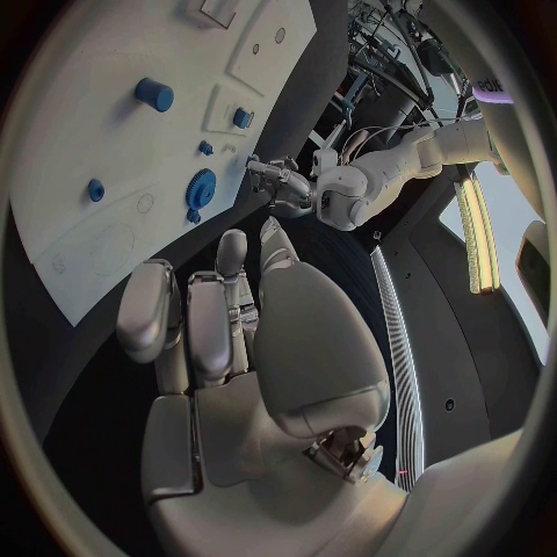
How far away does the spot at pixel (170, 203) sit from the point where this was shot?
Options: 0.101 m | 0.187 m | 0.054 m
0.187 m
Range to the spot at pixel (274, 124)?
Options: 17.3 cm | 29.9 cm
29.9 cm
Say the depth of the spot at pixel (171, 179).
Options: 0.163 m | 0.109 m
0.163 m
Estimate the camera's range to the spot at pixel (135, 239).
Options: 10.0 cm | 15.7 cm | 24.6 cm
15.7 cm
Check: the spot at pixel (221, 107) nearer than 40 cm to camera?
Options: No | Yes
Yes
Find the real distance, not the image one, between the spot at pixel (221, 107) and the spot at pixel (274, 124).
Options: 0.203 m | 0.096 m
0.203 m
